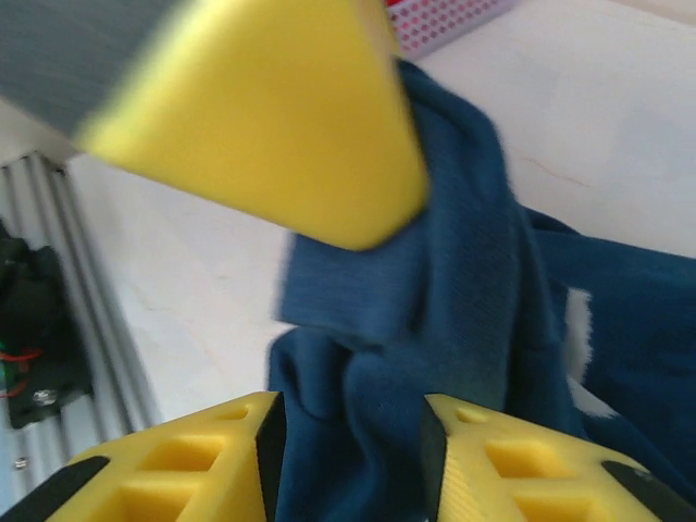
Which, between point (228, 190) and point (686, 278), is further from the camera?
point (686, 278)

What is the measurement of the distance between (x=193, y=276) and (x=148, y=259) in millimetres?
63

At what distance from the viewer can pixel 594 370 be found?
273 mm

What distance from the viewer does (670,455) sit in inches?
9.38

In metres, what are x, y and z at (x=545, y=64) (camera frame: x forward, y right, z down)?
(0.503, 0.237, -0.233)

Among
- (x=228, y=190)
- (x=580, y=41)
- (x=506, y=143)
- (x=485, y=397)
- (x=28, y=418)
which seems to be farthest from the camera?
(x=580, y=41)

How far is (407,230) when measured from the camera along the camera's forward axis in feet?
0.214

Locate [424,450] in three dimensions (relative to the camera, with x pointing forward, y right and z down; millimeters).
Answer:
(91, 17, 41)

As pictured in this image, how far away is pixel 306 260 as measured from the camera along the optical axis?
0.068 meters

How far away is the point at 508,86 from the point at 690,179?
0.692ft

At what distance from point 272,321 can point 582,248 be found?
0.837 feet

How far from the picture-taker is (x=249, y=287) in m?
0.394

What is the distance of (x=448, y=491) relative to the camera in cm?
7.1

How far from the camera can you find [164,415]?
33.8cm

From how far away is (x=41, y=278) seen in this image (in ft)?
1.410

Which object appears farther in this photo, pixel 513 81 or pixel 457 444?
pixel 513 81

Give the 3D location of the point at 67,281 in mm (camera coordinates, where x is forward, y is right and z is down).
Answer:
(439, -288, 21)

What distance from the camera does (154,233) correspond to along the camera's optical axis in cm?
45.8

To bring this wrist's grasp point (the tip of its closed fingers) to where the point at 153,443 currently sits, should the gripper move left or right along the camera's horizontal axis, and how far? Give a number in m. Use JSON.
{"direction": "left", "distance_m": 0.032}

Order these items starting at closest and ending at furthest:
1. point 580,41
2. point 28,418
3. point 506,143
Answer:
1. point 28,418
2. point 506,143
3. point 580,41

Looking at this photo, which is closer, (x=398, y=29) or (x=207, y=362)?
(x=207, y=362)

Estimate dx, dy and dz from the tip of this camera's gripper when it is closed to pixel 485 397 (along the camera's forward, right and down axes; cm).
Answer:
(0.4, 3.1, -0.2)

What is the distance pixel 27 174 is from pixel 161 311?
0.344m

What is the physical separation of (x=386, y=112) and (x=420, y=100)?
12mm

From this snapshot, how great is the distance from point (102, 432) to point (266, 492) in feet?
1.079

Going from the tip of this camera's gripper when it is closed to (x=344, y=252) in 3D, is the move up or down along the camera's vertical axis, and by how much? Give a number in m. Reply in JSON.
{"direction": "up", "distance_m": 0.035}

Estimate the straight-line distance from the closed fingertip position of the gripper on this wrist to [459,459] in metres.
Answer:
0.033
